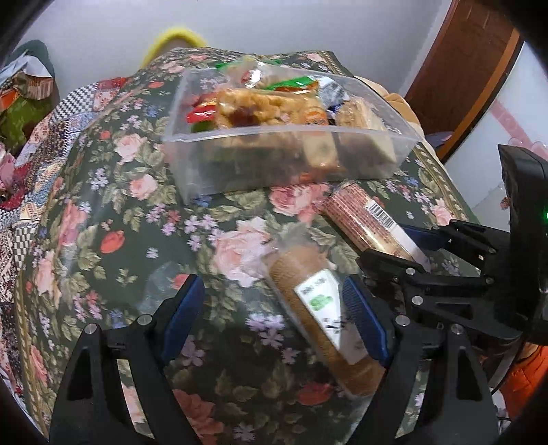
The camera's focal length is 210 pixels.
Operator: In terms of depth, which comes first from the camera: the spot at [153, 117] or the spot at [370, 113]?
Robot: the spot at [370, 113]
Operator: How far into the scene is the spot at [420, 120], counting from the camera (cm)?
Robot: 154.8 centimeters
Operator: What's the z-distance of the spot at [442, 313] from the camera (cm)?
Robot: 7.3 centimeters
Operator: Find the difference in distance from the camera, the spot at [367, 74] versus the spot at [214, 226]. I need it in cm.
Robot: 125.6 centimeters
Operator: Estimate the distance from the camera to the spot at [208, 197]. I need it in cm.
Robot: 18.9 centimeters
